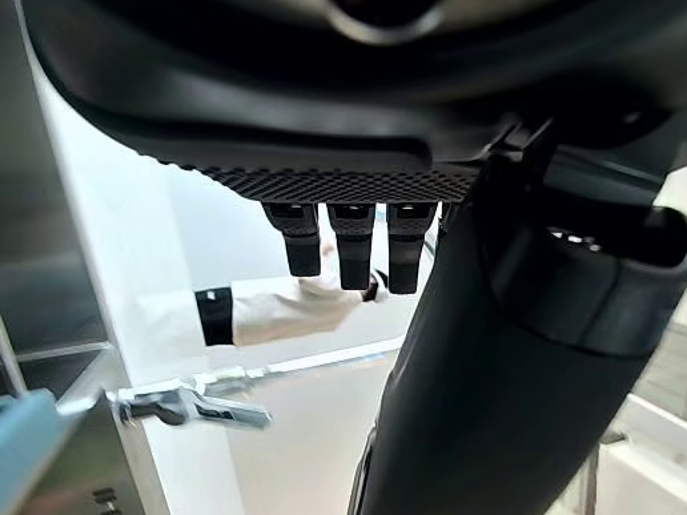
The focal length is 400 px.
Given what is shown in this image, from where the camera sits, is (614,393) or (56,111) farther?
(56,111)

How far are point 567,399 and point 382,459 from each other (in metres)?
0.041

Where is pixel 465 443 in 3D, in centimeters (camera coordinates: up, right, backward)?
(-3.3, 2.1, -6.8)

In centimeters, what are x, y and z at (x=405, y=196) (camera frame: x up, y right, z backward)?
(1.5, 1.6, -10.1)

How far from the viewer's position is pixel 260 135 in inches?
2.41

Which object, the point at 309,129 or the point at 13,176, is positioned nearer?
the point at 309,129

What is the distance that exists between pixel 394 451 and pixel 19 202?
0.446m

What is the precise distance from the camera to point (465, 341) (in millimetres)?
61

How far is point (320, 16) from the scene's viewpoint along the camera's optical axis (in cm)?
4.8

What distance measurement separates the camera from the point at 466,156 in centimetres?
6.1

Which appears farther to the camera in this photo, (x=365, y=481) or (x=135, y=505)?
(x=135, y=505)

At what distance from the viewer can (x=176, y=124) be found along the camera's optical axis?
0.062 meters

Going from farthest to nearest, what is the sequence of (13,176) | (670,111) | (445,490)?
(13,176), (445,490), (670,111)

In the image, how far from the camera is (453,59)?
0.157 feet

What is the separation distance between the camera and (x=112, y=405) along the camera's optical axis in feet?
1.380

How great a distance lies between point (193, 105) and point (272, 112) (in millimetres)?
11

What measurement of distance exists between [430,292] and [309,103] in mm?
35

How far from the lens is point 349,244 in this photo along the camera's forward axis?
170 mm

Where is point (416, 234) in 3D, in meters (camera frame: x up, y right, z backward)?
(0.008, 0.027, -0.149)

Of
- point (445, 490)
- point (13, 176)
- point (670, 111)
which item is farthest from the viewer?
point (13, 176)

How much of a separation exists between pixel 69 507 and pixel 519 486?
0.515 m

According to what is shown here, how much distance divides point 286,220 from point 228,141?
70 mm

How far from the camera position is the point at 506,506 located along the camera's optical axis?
0.236ft
